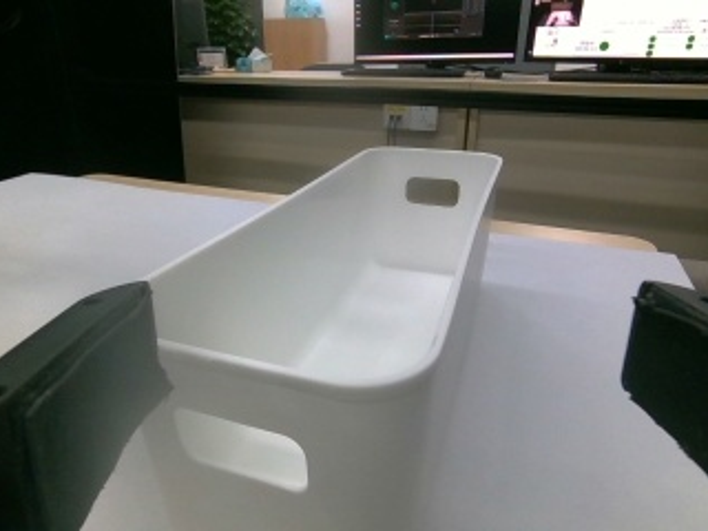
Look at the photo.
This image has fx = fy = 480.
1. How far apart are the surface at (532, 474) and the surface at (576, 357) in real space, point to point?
~100 mm
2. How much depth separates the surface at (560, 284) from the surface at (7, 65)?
~1052 mm
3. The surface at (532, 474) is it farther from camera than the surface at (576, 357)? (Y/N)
N
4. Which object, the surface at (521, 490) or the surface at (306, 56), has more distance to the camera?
the surface at (306, 56)
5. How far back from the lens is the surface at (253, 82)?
~1330 mm
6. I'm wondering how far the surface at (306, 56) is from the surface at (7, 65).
~3239 mm
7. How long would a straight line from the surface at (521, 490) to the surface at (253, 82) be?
~1326 mm
